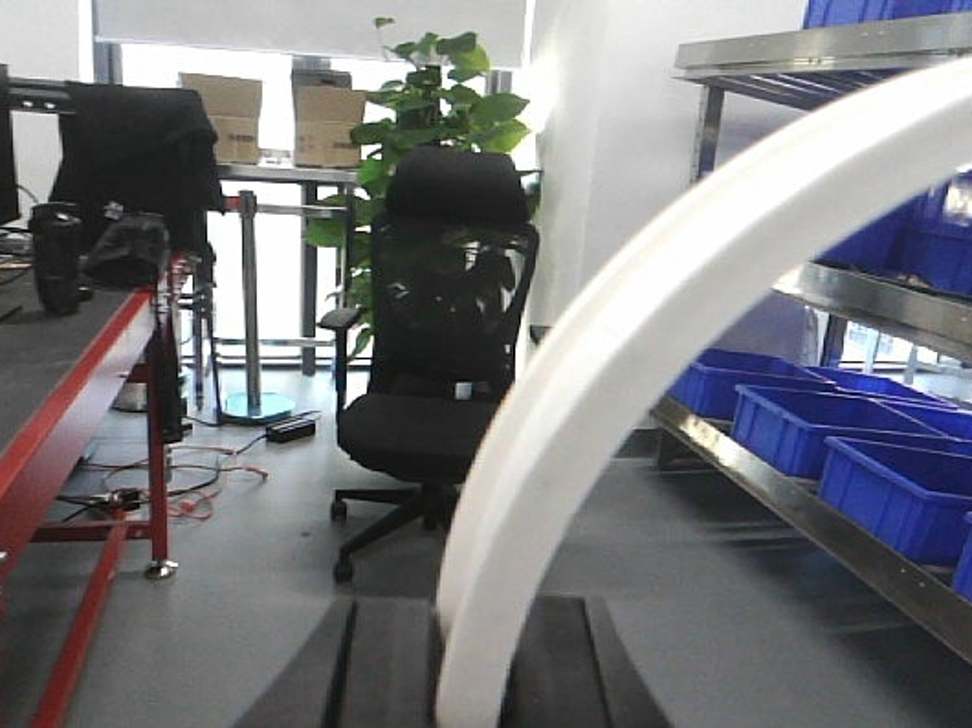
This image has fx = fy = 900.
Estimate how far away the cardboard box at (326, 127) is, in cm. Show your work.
Real size: about 19.7 cm
Edges: (296, 126), (353, 128)
Size in pixels = sqrt((353 - 296)^2 + (128 - 126)^2) = 57 px
Distance from the camera = focal length * real size / size in pixels = 900 * 19.7 / 57 = 311.1 cm
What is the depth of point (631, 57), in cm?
274.8
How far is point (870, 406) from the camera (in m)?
2.50
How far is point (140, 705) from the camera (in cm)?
180.6
